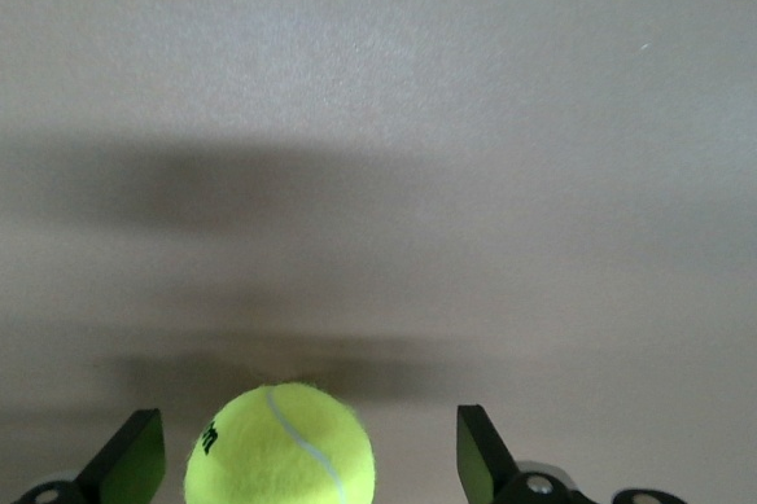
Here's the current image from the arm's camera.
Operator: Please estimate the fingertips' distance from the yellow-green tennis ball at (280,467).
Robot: 1.8 cm
